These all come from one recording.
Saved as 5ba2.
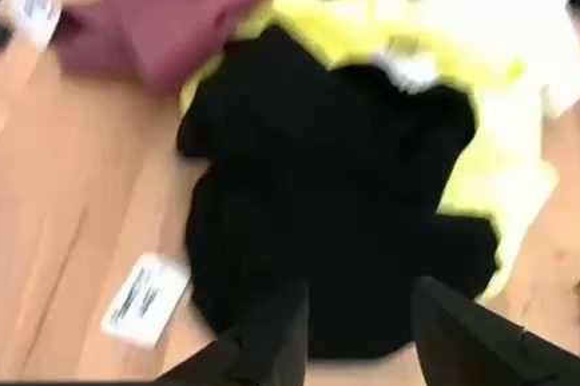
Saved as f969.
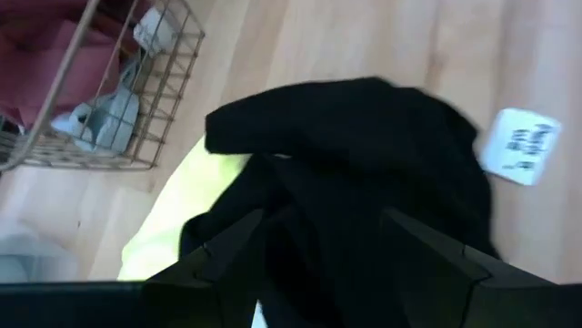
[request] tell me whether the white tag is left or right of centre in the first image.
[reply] Left.
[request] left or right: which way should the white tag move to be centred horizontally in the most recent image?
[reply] Left.
